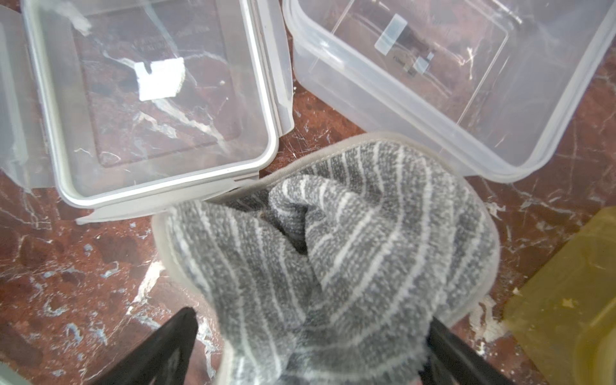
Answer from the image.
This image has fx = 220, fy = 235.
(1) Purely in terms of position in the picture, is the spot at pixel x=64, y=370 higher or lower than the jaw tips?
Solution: lower
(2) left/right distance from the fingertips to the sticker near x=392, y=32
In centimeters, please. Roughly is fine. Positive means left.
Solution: -8
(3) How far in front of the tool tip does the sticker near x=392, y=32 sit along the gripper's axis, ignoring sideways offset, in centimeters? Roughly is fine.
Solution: 17
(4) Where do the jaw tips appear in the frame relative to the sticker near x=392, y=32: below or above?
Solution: below
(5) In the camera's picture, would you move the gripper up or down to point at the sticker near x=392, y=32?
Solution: up
